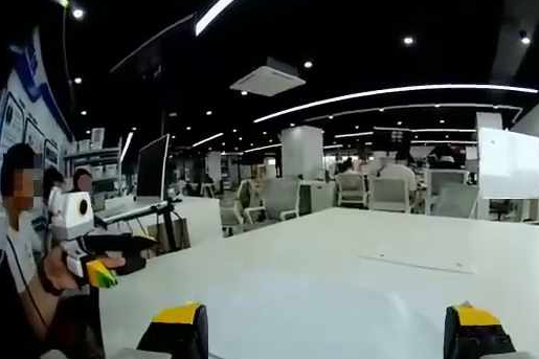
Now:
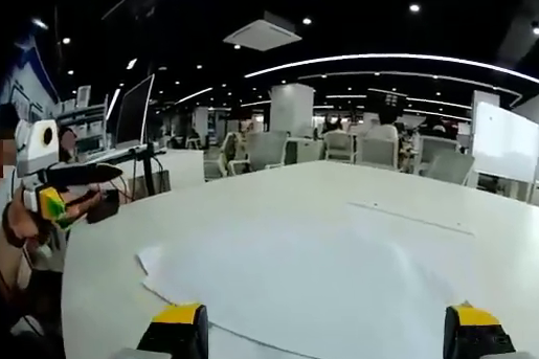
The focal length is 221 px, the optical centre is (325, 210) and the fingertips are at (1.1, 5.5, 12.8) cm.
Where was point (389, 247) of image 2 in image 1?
[390, 297]
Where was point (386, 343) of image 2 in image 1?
out of view
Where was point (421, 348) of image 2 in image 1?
out of view
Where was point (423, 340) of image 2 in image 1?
out of view
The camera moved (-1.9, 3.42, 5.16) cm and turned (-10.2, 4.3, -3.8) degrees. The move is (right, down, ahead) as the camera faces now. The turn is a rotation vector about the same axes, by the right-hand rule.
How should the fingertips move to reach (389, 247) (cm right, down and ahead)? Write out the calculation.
Match in image 1: (390, 297)
Lens distortion: too large to triangulate
Depth: about 31.6 cm
Right of the camera: about 9.6 cm
Down from the camera: about 5.6 cm
Offset = (right, down, depth) - fingertips = (9.6, 5.6, 31.6) - (1.1, 5.5, 12.8) = (8.5, 0.1, 18.8) cm
Would the fingertips close on that exact spot? no
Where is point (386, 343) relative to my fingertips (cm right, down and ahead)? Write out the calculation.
Match in image 1: out of view, so can't triangulate
Depth: about 15.4 cm
Right of the camera: about 5.1 cm
Down from the camera: about 11.1 cm
Offset = (right, down, depth) - fingertips = (5.1, 11.1, 15.4) - (1.1, 5.5, 12.8) = (4.0, 5.6, 2.6) cm
Would the fingertips close on that exact spot? no
